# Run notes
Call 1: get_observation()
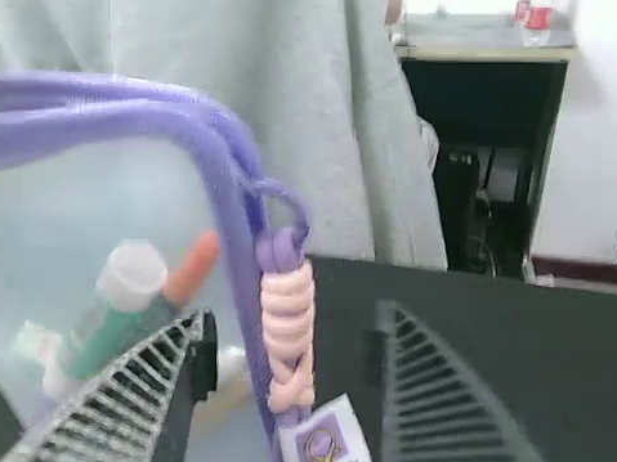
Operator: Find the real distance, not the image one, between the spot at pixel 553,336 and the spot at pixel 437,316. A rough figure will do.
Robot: Approximately 70 mm.
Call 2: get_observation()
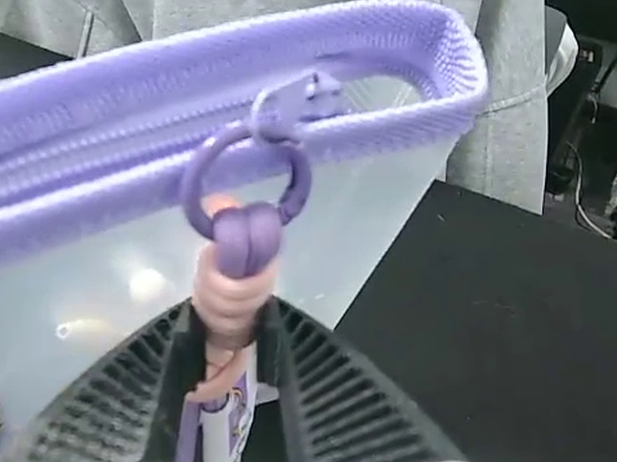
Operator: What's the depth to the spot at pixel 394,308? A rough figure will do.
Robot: Approximately 337 mm.
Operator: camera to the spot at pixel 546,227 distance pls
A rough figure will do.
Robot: Approximately 396 mm.
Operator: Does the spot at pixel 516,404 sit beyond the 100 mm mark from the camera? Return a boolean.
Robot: True
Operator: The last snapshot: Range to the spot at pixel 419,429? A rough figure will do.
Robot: Approximately 96 mm.
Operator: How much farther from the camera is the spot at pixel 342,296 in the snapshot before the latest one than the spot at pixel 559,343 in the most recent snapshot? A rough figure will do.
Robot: 100 mm.
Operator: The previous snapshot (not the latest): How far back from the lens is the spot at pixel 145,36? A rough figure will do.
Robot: Approximately 566 mm.
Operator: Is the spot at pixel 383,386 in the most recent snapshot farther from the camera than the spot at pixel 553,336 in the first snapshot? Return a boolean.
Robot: False
